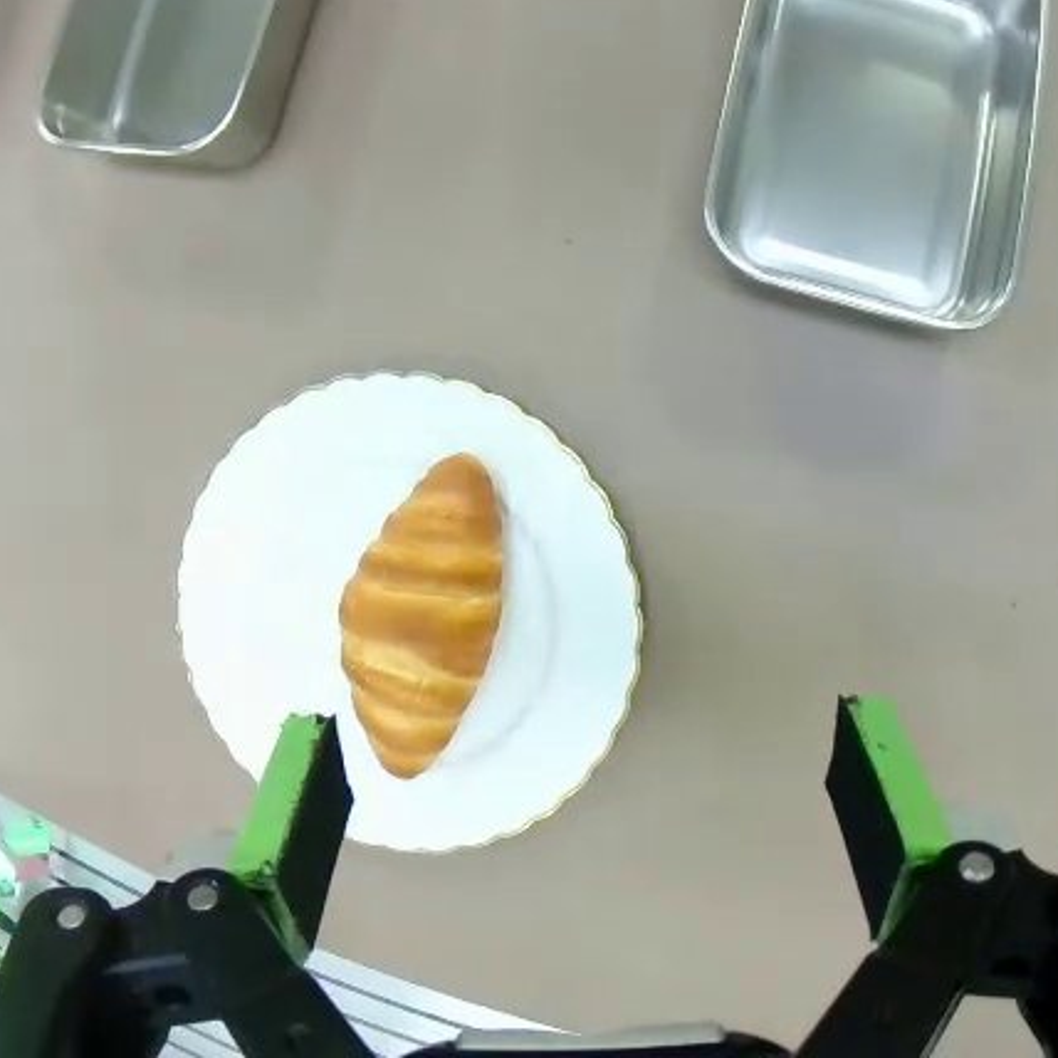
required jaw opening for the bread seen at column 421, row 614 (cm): 6.5
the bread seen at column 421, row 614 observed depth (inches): 14.3
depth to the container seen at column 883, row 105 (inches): 14.3
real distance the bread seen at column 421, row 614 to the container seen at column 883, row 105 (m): 0.306
